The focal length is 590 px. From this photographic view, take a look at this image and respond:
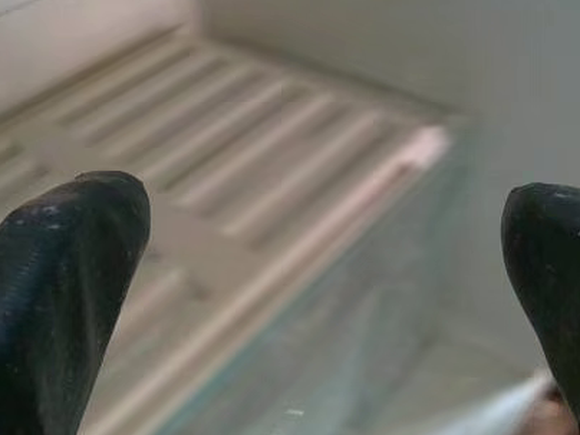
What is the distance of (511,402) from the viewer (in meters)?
0.471

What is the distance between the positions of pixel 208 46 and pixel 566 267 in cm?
37.4

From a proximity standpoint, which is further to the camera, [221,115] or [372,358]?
[372,358]

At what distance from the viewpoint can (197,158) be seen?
1.075 ft

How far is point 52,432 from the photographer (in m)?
0.070

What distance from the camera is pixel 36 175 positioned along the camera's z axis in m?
0.331

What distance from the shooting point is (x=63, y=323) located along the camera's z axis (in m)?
0.069

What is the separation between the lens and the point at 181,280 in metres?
0.268

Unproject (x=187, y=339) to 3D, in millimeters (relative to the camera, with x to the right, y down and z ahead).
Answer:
(-44, 52, 251)

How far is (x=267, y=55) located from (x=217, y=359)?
219mm

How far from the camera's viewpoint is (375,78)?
16.03 inches

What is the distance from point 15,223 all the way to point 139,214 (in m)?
0.028

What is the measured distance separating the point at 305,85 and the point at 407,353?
25.2 cm

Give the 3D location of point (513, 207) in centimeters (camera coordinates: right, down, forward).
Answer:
(3.9, -0.2, 10.1)

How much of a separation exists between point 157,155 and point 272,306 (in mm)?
112

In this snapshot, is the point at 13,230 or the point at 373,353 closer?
the point at 13,230

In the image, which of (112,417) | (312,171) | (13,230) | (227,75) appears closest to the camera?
(13,230)

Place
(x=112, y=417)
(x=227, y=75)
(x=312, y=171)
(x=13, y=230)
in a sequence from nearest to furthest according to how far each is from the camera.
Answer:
(x=13, y=230)
(x=112, y=417)
(x=312, y=171)
(x=227, y=75)

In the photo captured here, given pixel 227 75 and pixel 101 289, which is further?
pixel 227 75

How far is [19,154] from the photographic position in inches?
13.73

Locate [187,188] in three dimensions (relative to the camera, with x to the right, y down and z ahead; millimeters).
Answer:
(-55, -16, 311)

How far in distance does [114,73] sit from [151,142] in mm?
96

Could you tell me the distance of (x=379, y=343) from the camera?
0.448 metres
